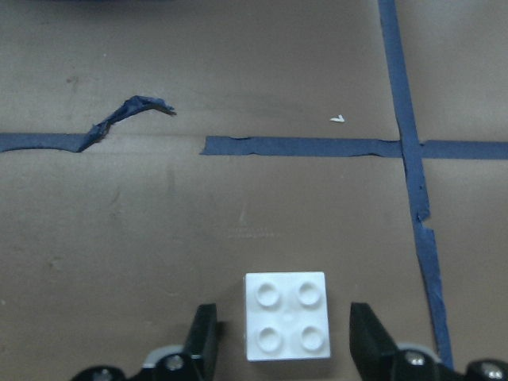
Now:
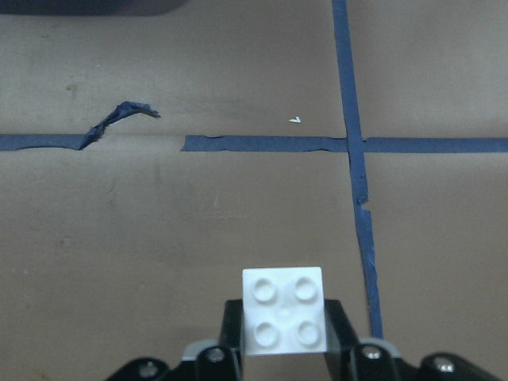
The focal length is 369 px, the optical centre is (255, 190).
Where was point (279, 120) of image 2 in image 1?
[319, 119]
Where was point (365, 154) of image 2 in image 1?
[424, 160]
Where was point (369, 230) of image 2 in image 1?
[434, 254]
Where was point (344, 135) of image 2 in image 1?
[397, 137]
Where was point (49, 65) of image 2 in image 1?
[48, 54]
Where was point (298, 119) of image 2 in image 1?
[341, 118]
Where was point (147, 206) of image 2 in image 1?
[157, 221]
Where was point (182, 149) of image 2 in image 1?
[201, 152]
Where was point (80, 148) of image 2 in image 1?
[79, 150]
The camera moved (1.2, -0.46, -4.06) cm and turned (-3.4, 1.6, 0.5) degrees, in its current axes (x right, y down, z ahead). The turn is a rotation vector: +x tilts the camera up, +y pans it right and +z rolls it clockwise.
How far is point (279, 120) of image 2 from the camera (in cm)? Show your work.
In image 1: (319, 119)
Lens distortion: small
With the camera's turn undone = (319, 119) rotated by (3.4, -1.6, -0.5) degrees = (308, 96)
Shift in x = 308 - 279 = 29 px
Pixels from centre = 308 - 255 = 53 px
Depth = (focal length * move right - pixels from centre * move ahead) / shift = (369 * 1.2 - 53 * (-4.06)) / 29 = (442.8 - (-215.18)) / 29 = 657.98 / 29 = 22.7 cm
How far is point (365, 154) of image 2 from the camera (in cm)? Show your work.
In image 1: (424, 160)
Lens distortion: small
With the camera's turn undone = (424, 160) rotated by (3.4, -1.6, -0.5) degrees = (412, 137)
Shift in x = 412 - 365 = 47 px
Pixels from centre = 412 - 255 = 157 px
Depth = (focal length * move right - pixels from centre * move ahead) / shift = (369 * 1.2 - 157 * (-4.06)) / 47 = (442.8 - (-637.42)) / 47 = 1080.22 / 47 = 23.0 cm
